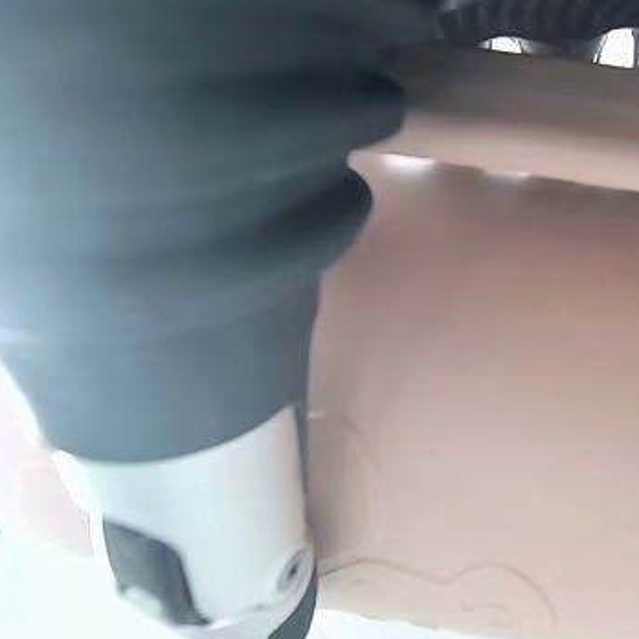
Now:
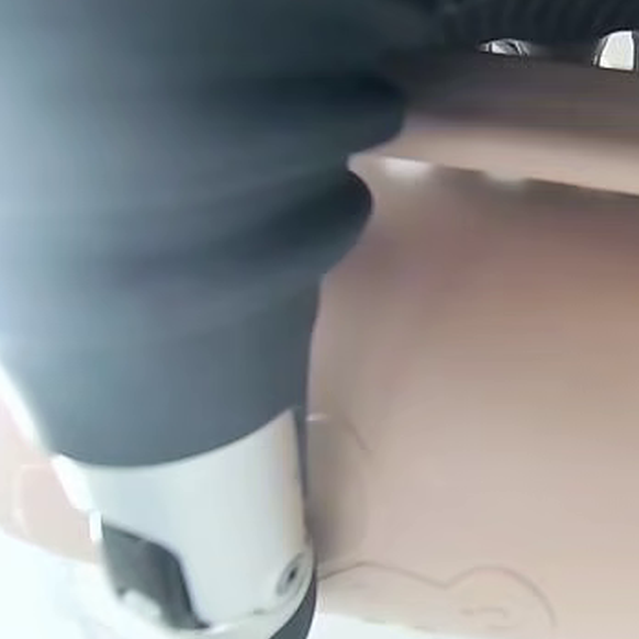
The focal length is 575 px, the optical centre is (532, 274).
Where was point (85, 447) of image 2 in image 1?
on the gripper
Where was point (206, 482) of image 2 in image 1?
on the gripper
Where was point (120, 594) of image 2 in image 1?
on the gripper
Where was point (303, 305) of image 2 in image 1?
on the gripper
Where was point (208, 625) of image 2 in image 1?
on the gripper
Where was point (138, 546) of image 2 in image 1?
on the gripper
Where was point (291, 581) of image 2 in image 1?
on the gripper
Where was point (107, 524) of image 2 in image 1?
on the gripper
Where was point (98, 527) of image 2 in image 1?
on the gripper
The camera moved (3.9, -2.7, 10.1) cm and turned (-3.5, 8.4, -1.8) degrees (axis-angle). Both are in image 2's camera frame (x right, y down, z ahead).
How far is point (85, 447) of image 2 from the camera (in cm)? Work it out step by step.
Match in image 1: it moves with the camera, so can't triangulate
Estimated depth ~ 6.2 cm
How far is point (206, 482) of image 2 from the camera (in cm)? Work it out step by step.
Match in image 1: it moves with the camera, so can't triangulate
Estimated depth ~ 6.7 cm
